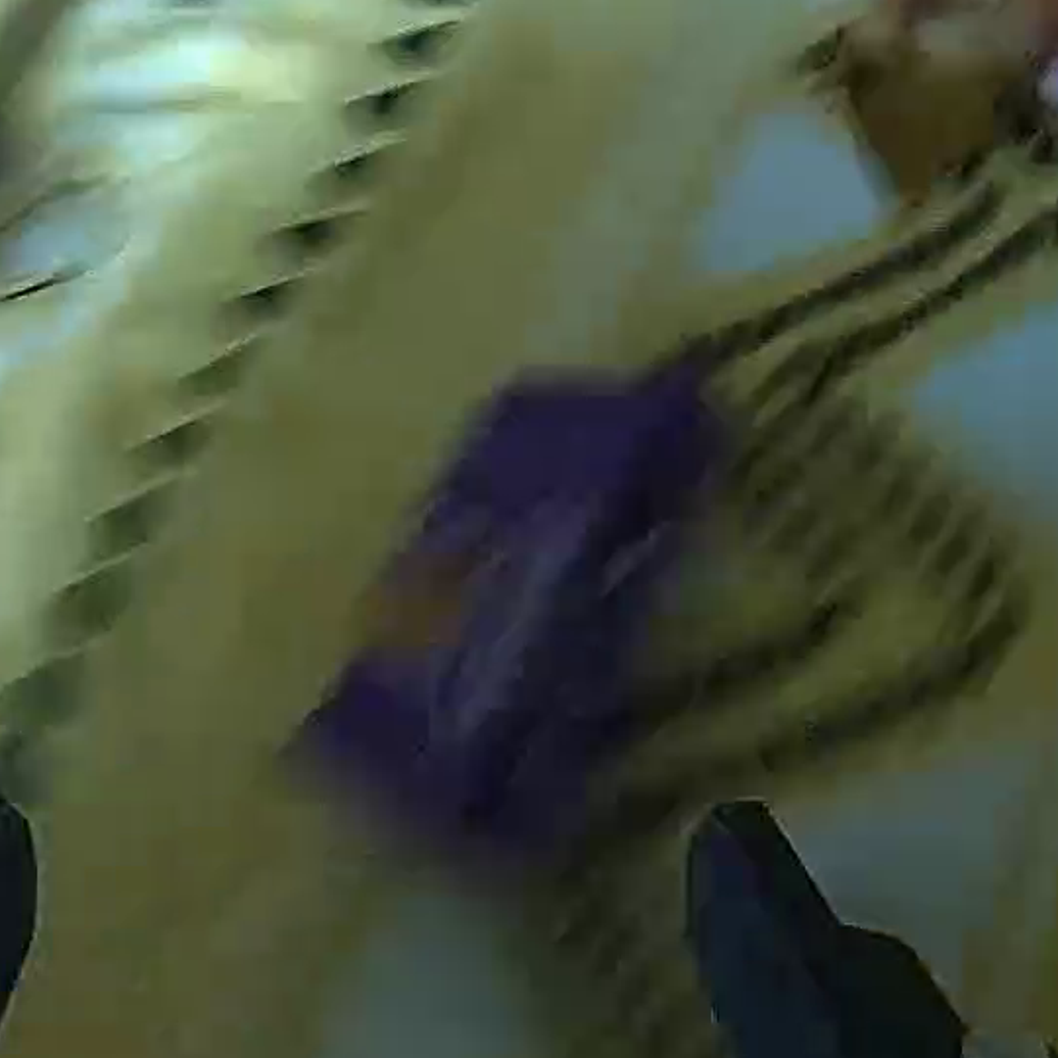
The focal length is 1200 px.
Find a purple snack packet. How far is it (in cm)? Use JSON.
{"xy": [469, 712], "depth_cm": 16.8}
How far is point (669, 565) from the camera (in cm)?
17.0
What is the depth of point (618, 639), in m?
0.167
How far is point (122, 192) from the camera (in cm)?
29.5
